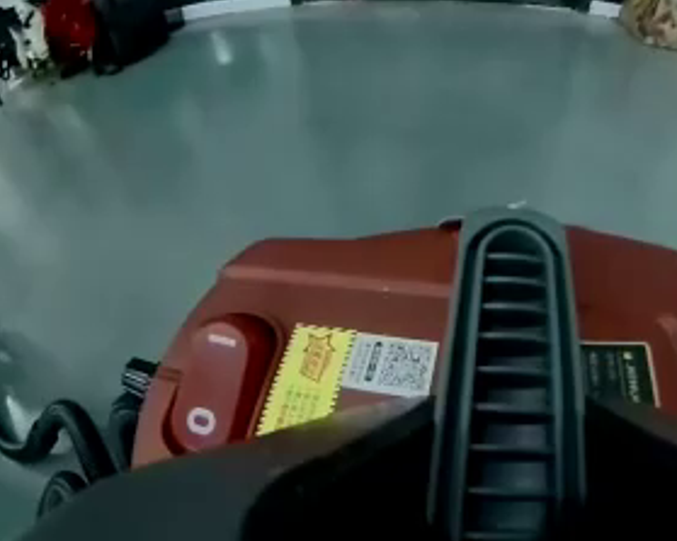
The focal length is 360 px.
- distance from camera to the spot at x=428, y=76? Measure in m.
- In this image, the depth of the spot at x=428, y=76 is roughly 1.156 m.
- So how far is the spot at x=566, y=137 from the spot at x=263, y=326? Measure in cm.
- The spot at x=566, y=137 and the spot at x=263, y=326 are 101.3 cm apart.
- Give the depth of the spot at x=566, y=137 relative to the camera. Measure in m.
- In this image, the depth of the spot at x=566, y=137 is roughly 0.834 m.
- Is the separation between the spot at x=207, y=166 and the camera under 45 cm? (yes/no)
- No.
